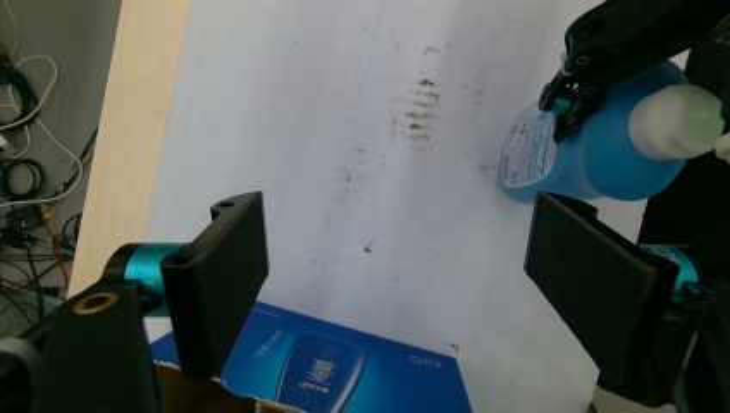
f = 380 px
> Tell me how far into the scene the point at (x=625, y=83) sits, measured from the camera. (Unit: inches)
7.2 inches or so.
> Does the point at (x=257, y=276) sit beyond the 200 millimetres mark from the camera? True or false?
False
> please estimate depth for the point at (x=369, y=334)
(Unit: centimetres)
Looks like 39.4 centimetres.
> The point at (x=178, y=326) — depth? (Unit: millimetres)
I'd say 71 millimetres.
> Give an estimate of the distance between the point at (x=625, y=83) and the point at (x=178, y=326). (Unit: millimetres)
Roughly 216 millimetres.
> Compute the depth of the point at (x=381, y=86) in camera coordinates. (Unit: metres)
It's roughly 0.384 metres from the lens.
